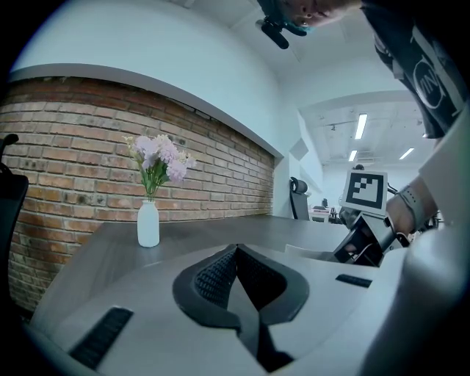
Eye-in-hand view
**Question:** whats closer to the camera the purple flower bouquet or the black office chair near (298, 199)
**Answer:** the purple flower bouquet

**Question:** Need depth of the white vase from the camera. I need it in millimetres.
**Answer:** 250 mm

